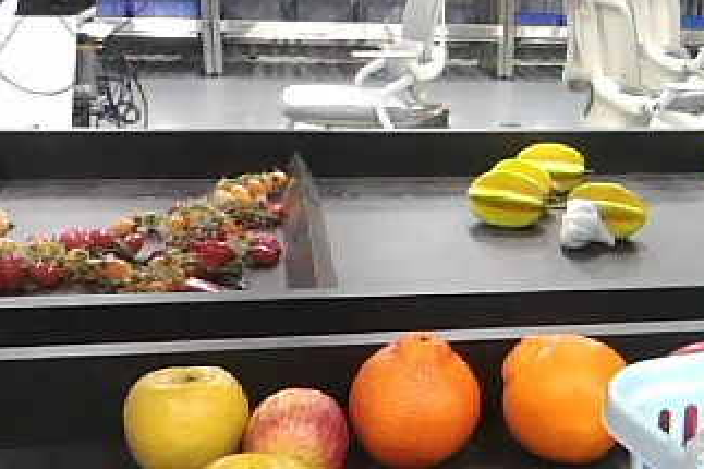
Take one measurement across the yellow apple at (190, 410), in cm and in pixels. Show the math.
Actual span ≈ 7.9 cm
Endpoints: (131, 449), (236, 382)
Apparent span = √((236 - 131)² + (449 - 382)²) = 125 px
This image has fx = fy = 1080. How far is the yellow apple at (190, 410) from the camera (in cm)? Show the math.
Distance = focal length · actual span / apparent span = 1080 · 7.9 / 125 = 68.3 cm
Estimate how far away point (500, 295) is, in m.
0.93
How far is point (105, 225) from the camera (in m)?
1.31
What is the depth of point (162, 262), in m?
1.10
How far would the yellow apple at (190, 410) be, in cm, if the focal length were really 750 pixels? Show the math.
Distance = focal length · actual span / apparent span = 750 · 7.9 / 125 = 47.4 cm
